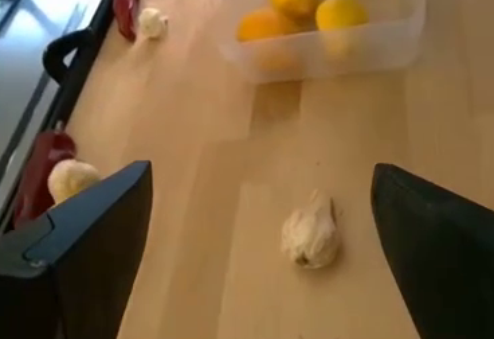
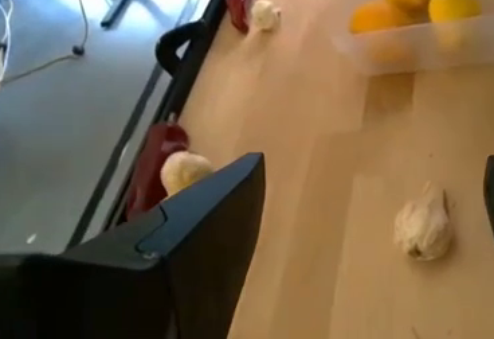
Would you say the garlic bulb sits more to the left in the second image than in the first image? no
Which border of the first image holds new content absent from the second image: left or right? right
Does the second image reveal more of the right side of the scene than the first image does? no
